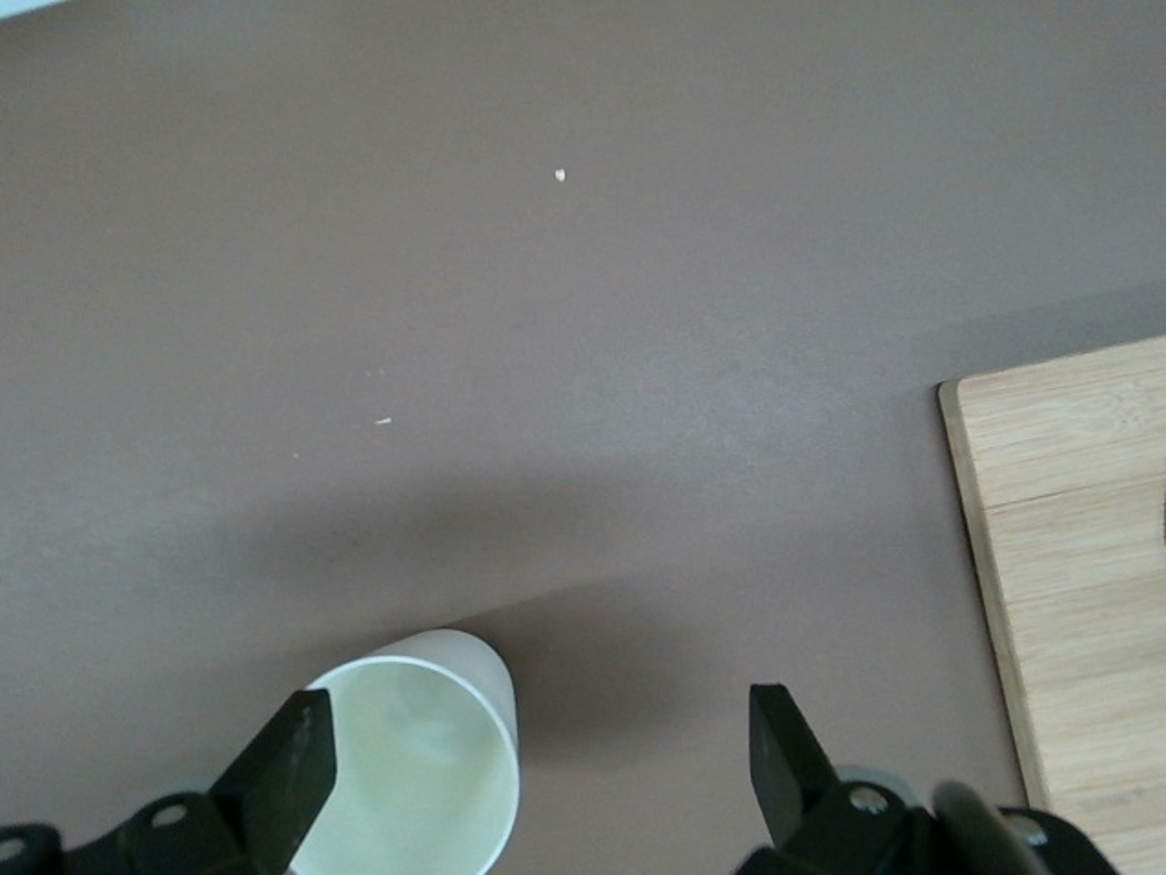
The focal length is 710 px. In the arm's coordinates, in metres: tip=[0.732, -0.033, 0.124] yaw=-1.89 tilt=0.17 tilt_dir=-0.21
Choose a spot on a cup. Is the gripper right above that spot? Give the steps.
Cup: at (450, 761)
Going straight down, the gripper lands at: (563, 604)
Gap right in the image: about -0.044 m
Gap up in the image: about -0.059 m
Image right, in the arm's axes = (cos(yaw), sin(yaw)) = (cos(-1.89), sin(-1.89)) = (-0.314, -0.949)
Image up, in the arm's axes = (-sin(yaw), cos(yaw)) = (0.949, -0.314)
Move = gap right * image right + gap up * image up = -0.044 * (-0.314, -0.949) + (-0.059) * (0.949, -0.314) = (-0.042, 0.060) m
Target = tip + move = (0.732, -0.033) + (-0.042, 0.060) = (0.690, 0.027) m
Length of the move = sqrt((-0.042)^2 + 0.060^2) = 0.073 m
Lined up (within 0.02 m)? 0.073 >= 0.02, so no
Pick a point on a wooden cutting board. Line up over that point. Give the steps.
Wooden cutting board: at (1059, 442)
Going straight down, the gripper lands at: (563, 604)
Gap right in the image: about 0.195 m
Gap up in the image: about 0.062 m
Image right, in the arm's axes = (cos(yaw), sin(yaw)) = (cos(-1.89), sin(-1.89)) = (-0.314, -0.949)
Image up, in the arm's axes = (-sin(yaw), cos(yaw)) = (0.949, -0.314)
Move = gap right * image right + gap up * image up = 0.195 * (-0.314, -0.949) + 0.062 * (0.949, -0.314) = (-0.002, -0.205) m
Target = tip + move = (0.732, -0.033) + (-0.002, -0.205) = (0.730, -0.238) m
Length of the move = sqrt((-0.002)^2 + (-0.205)^2) = 0.205 m
Lined up to begin with (within 0.02 m)? 0.205 >= 0.02, so no
